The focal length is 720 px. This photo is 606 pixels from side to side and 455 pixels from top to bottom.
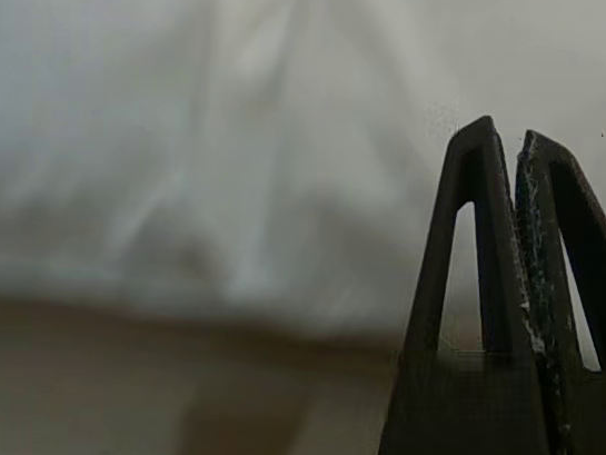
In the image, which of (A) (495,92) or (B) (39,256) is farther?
(B) (39,256)

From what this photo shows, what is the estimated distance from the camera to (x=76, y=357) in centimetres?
106.7

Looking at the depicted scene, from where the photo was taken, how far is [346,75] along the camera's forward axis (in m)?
0.397

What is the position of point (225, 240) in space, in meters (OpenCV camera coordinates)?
(-0.045, 0.008, 0.468)

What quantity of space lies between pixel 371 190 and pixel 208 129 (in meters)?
0.123

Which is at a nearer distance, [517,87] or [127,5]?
[517,87]

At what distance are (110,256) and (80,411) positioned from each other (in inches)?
20.95

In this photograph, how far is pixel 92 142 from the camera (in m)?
0.489

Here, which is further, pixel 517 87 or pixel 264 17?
pixel 264 17

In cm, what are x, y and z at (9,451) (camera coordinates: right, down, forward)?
(-34.9, 27.3, 100.4)

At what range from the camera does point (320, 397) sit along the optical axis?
0.922m

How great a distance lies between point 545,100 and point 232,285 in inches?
9.29

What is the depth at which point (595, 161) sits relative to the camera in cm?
32.9

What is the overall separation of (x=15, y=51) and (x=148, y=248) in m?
0.148

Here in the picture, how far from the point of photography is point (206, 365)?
3.247ft

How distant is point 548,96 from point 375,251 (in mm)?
130

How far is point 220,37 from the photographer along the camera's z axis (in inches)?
17.70

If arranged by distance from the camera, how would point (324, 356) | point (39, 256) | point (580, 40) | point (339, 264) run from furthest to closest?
point (324, 356), point (39, 256), point (339, 264), point (580, 40)

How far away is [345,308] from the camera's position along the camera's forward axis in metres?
0.463

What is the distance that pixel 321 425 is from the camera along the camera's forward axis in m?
0.901

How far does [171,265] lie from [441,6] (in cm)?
25.0

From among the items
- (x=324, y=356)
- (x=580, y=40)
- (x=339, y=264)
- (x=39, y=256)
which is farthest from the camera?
(x=324, y=356)

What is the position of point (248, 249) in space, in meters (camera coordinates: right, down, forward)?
(-0.031, 0.013, 0.461)
